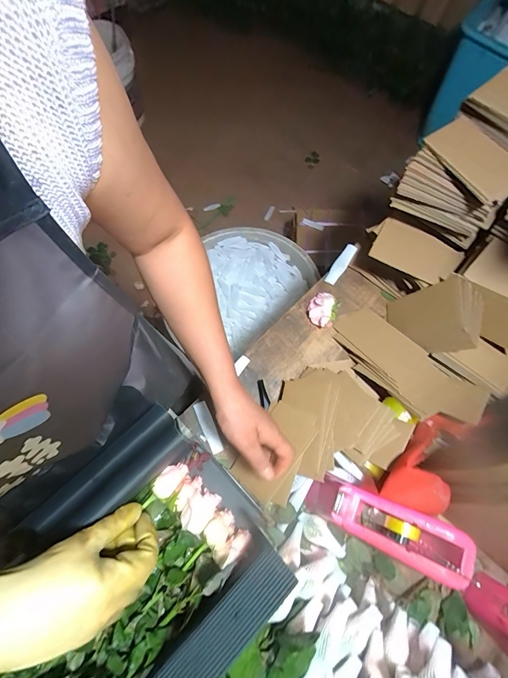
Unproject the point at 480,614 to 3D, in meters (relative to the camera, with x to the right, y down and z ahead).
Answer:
(0.305, 0.372, 0.428)

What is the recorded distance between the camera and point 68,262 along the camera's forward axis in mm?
200

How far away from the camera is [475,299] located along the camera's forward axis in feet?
1.61

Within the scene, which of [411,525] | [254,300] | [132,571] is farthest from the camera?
[254,300]

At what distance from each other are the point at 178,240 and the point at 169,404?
0.23 m

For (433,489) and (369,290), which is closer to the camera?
(433,489)

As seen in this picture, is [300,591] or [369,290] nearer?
[300,591]

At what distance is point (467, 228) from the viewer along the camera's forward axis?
1.727ft

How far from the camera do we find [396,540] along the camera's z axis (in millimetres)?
425

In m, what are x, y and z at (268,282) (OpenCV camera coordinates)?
(0.052, -0.204, 1.166)

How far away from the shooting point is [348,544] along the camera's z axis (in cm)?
48.5

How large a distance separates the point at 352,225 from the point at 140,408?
115.4 centimetres

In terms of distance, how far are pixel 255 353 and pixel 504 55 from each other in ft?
6.15

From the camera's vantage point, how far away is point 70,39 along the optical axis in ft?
0.55

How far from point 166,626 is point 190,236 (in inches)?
17.33

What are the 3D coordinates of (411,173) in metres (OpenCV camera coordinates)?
(0.252, -0.265, 0.522)

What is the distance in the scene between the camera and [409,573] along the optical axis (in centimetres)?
47.6

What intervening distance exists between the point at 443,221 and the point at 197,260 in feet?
1.40

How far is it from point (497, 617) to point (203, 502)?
1.349 feet

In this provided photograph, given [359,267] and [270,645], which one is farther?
[359,267]

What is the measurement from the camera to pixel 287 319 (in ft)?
2.04

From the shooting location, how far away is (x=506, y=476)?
1.206ft

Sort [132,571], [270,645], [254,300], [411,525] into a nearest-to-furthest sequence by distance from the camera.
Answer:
[132,571]
[270,645]
[411,525]
[254,300]
